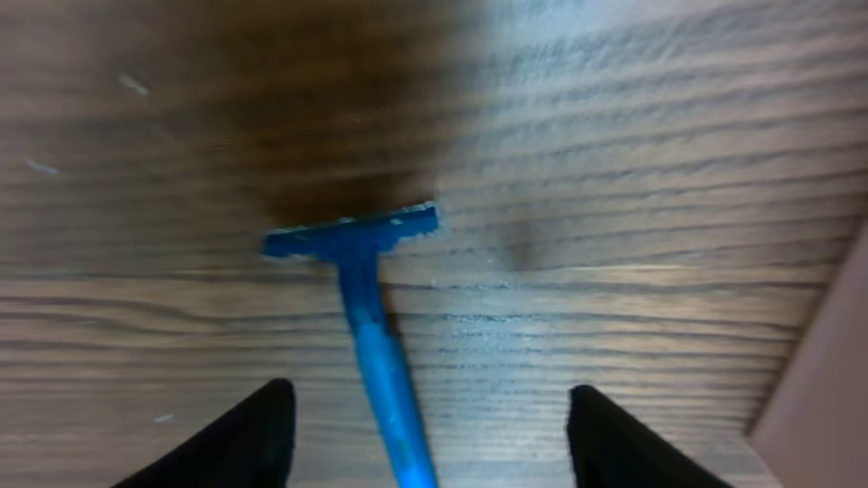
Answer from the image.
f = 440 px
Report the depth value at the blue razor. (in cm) 10.8
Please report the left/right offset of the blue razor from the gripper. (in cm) left: 2.1
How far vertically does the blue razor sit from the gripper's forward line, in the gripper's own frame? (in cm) up: 2.6
